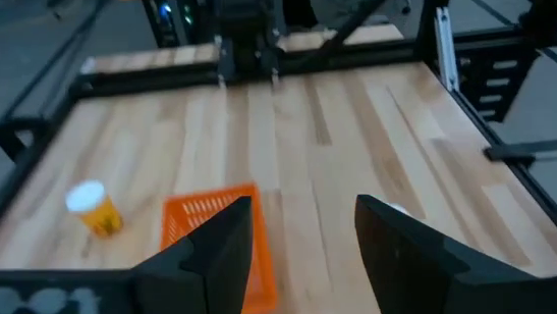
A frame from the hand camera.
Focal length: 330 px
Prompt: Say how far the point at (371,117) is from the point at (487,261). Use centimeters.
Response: They're about 51.8 cm apart.

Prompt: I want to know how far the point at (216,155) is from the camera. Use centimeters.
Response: The point at (216,155) sits about 52.5 cm away.

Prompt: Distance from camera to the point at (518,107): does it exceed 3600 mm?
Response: no

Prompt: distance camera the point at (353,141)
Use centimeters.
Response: 52.3 cm.

